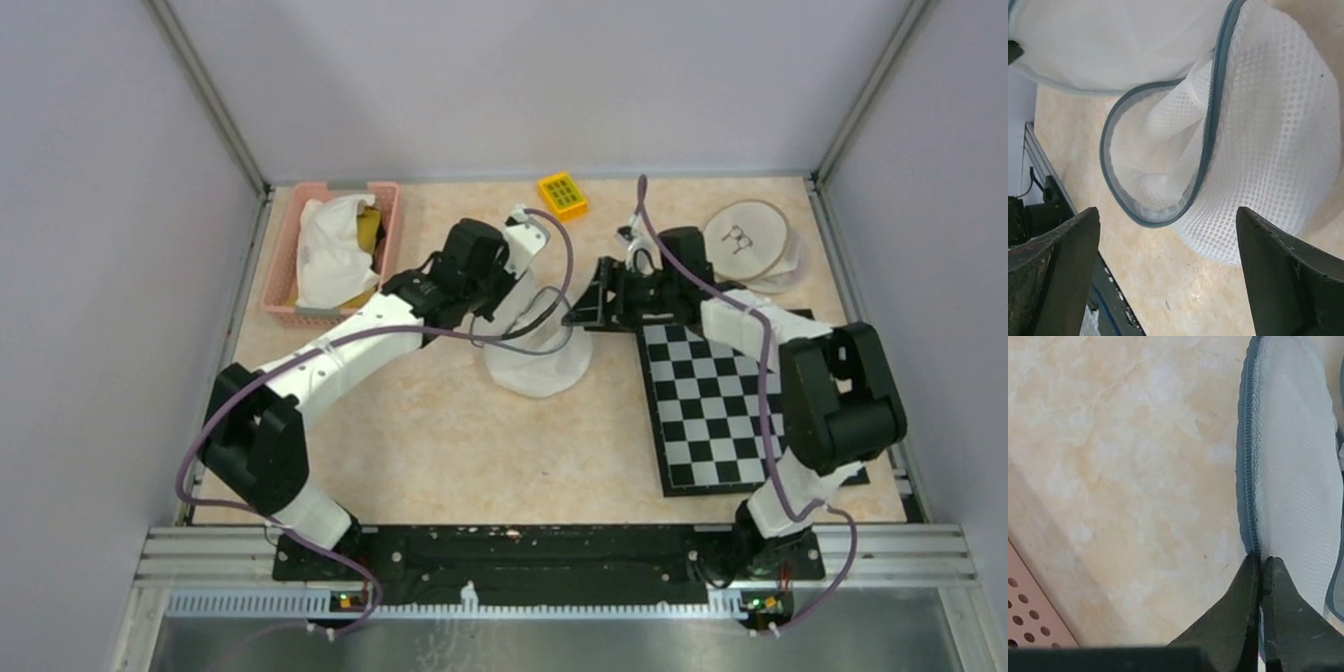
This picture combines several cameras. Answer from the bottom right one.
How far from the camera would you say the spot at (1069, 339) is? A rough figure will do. roughly 37 centimeters
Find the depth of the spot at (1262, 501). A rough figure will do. roughly 14 centimeters
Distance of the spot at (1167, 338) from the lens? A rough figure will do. roughly 33 centimeters
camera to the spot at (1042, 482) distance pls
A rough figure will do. roughly 39 centimeters
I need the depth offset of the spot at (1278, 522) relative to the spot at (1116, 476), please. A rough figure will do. roughly -20 centimeters
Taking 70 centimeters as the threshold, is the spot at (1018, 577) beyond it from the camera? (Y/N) N
